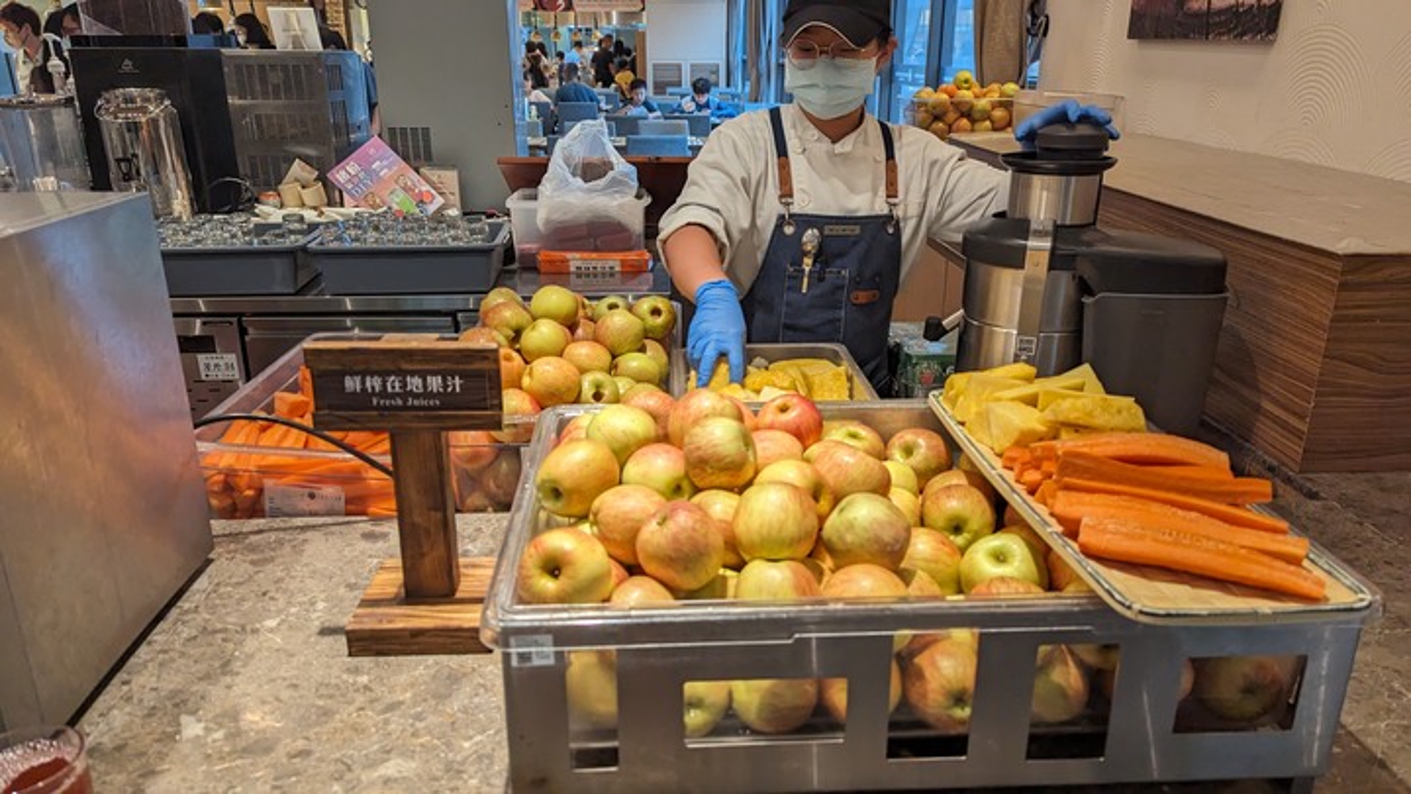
* **the wooden sign holder longest visible dimension:** 28.6 centimetres.
* **the carrot at (1170, 520) longest visible dimension:** 20.6 centimetres.
* **distance camera to the crate of apples at (557, 373):** 163.2 centimetres.
